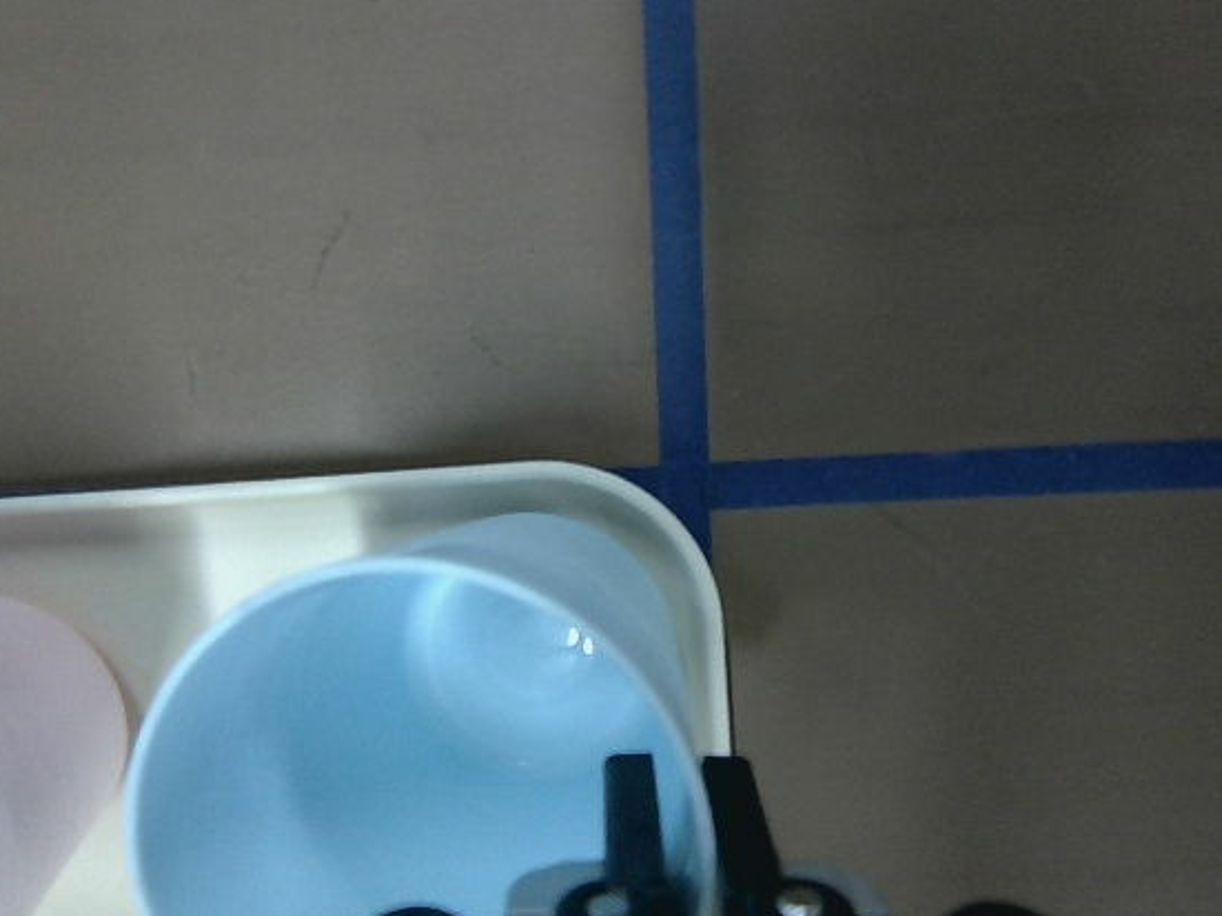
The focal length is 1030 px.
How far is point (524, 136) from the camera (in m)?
0.201
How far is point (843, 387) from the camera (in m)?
0.207
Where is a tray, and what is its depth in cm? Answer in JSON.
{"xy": [140, 568], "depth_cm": 21.4}
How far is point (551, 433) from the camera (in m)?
0.209
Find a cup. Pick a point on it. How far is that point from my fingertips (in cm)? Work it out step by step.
Where the fingertips would meet: pixel (690, 818), depth: about 16.0 cm
Cup: pixel (391, 733), depth: about 19.8 cm
Ahead = object depth - fingertip depth = 19.8 - 16.0 = 3.8 cm
Right of the fingertips: about -5.5 cm
Down from the fingertips: about -0.3 cm
Straight-line distance = sqrt(ahead^2 + right^2 + down^2) = sqrt(3.8^2 + (-5.5)^2 + (-0.3)^2) = 6.7 cm
